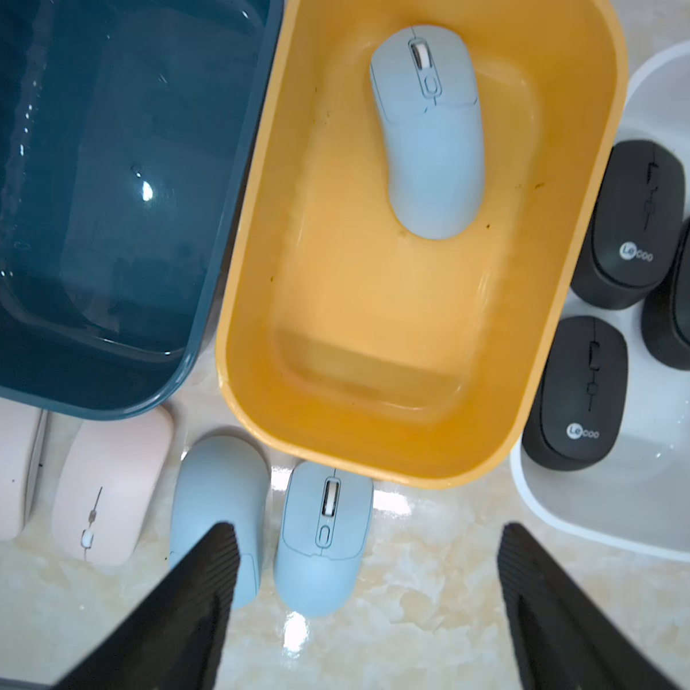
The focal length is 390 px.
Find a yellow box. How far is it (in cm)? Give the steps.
Pixel: (242, 357)
Opposite edges: (248, 186), (576, 258)
Apparent size = √((576 − 248)² + (258 − 186)²) = 336 px
Physical size ≈ 16.2 cm
Distance = focal length × physical size / apparent size = 390 × 16.2 / 336 = 18.8 cm
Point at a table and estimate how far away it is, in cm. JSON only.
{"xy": [426, 628], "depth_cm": 28.6}
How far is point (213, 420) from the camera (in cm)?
25.9
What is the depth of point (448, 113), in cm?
20.5
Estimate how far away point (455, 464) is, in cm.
21.1
